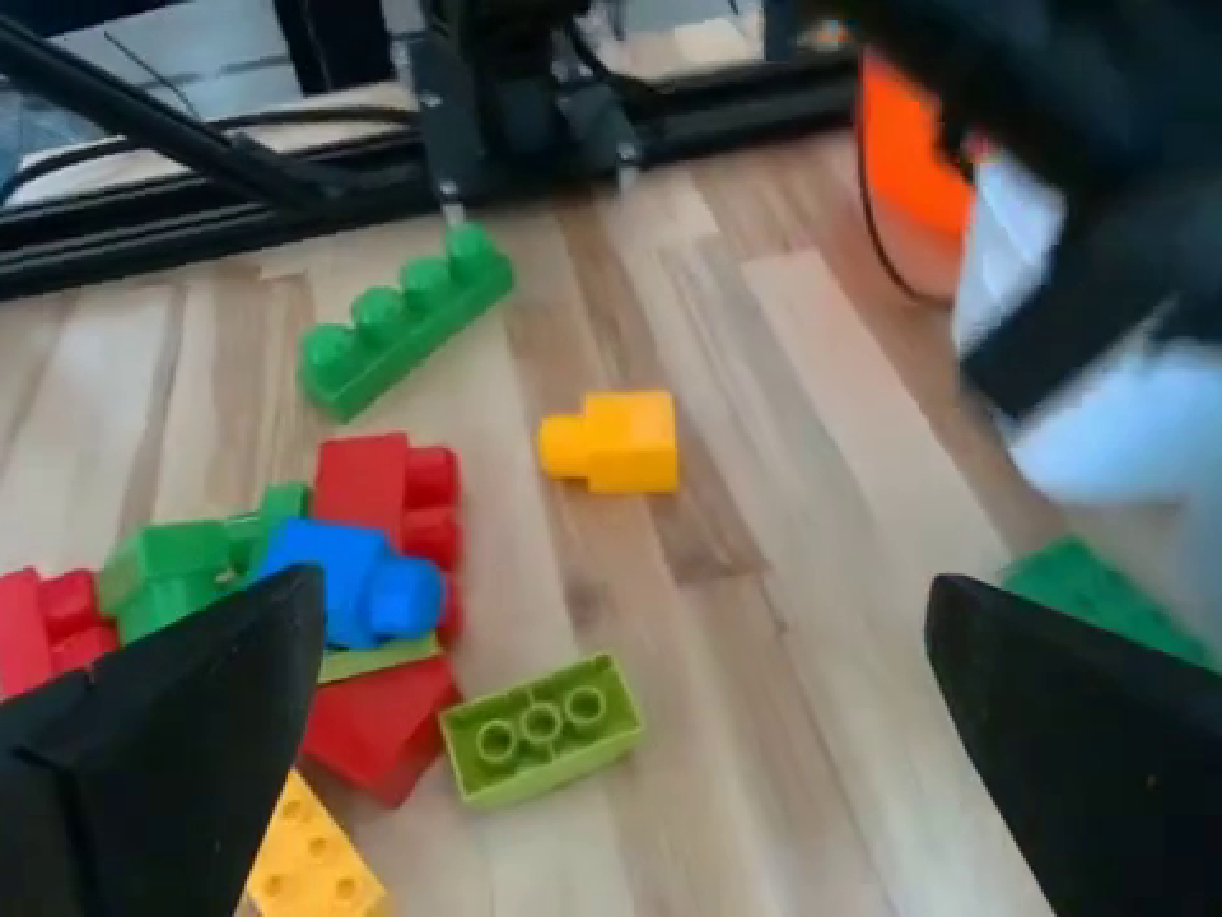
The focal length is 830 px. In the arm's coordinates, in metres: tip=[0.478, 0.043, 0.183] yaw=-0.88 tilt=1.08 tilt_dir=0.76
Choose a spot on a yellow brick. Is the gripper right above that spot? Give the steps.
Yellow brick: pixel (311, 880)
Spot straight below the gripper: below the image
Gap right in the image ≈ -0.106 m
Gap up in the image ≈ 0.010 m
Image right, in the arm's axes = (cos(yaw), sin(yaw)) = (cos(-0.88), sin(-0.88)) = (0.637, -0.771)
Image up, in the arm's axes = (-sin(yaw), cos(yaw)) = (0.771, 0.637)
Move = gap right × image right + gap up × image up = -0.106 × (0.637, -0.771) + 0.010 × (0.771, 0.637) = (-0.060, 0.088) m
New position = tip + move = (0.478, 0.043) + (-0.060, 0.088) = (0.418, 0.131) m
Distance to move = √((-0.060)² + 0.088²) = 0.107 m
Lined up (within 0.02 m)? 0.107 ≥ 0.02, so no
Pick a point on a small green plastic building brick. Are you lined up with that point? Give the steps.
Small green plastic building brick: pixel (538, 734)
Spot straight below the gripper: below the image
Gap right in the image ≈ -0.038 m
Gap up in the image ≈ 0.057 m
Image right, in the arm's axes = (cos(yaw), sin(yaw)) = (cos(-0.88), sin(-0.88)) = (0.637, -0.771)
Image up, in the arm's axes = (-sin(yaw), cos(yaw)) = (0.771, 0.637)
Move = gap right × image right + gap up × image up = -0.038 × (0.637, -0.771) + 0.057 × (0.771, 0.637) = (0.020, 0.066) m
New position = tip + move = (0.478, 0.043) + (0.020, 0.066) = (0.498, 0.109) m
Distance to move = √(0.020² + 0.066²) = 0.069 m
Lined up (within 0.02 m)? 0.069 ≥ 0.02, so no
